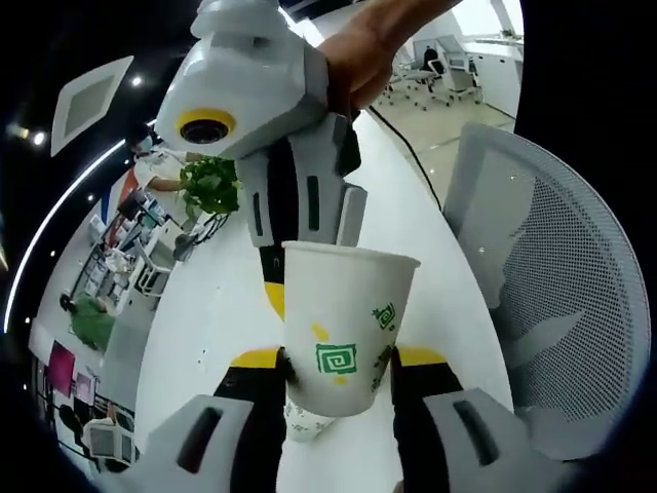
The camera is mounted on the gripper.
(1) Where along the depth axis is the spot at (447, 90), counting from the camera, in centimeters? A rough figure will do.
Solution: roughly 246cm
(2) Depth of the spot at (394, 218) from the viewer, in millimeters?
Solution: roughly 411mm
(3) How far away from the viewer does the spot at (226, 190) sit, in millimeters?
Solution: roughly 681mm
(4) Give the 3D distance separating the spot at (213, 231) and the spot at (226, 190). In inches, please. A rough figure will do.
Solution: roughly 11in
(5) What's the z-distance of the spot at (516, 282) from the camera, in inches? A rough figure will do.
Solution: roughly 10in
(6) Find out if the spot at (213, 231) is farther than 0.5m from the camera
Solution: yes
